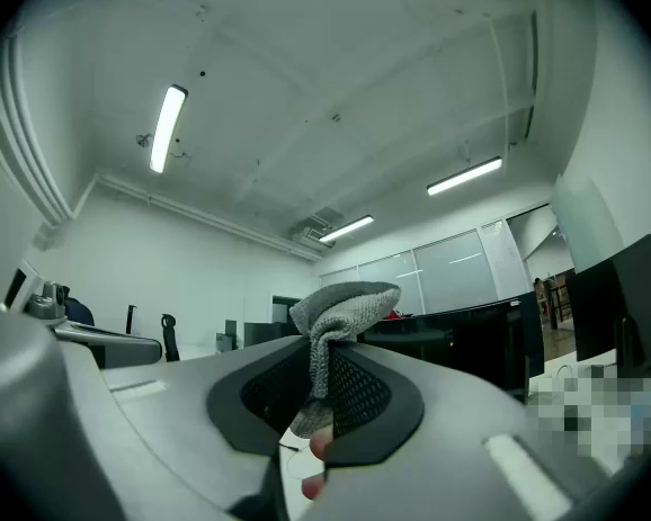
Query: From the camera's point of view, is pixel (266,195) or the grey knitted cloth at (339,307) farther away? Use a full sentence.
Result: Between the grey knitted cloth at (339,307) and pixel (266,195), the object deeper in the scene is pixel (266,195).
